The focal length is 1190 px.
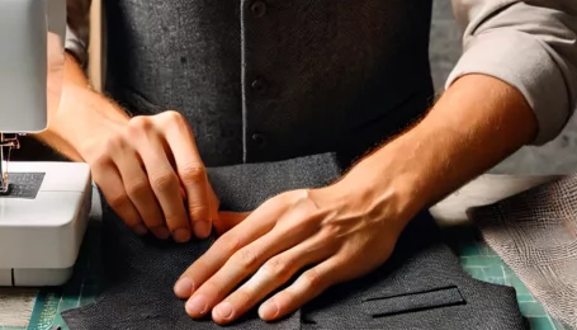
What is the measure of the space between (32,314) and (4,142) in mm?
217

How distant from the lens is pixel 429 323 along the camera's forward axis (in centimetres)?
129

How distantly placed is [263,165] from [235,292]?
1.12 ft

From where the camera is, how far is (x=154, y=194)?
1456mm

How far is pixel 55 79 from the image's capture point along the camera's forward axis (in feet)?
4.63

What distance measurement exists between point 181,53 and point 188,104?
0.09 meters

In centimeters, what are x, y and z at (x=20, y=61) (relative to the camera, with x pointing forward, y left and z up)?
(133, 30, 12)

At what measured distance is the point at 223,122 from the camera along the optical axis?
1919mm

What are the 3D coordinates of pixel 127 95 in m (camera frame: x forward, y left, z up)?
(1.99, 0.27, 0.12)

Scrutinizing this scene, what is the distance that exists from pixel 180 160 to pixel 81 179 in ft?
0.43

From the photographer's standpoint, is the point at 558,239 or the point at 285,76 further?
the point at 285,76

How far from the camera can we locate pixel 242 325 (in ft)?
4.20

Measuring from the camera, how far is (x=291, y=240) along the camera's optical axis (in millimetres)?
1367

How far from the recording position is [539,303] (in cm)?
140

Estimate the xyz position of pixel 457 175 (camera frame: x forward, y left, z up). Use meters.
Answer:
(1.56, -0.22, -0.01)

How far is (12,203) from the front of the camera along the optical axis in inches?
55.9

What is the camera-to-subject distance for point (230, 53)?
1851mm

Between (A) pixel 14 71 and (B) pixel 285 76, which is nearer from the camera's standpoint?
(A) pixel 14 71

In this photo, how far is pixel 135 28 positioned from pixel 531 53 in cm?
64

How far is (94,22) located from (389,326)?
2390mm

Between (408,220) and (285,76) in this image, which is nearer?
(408,220)
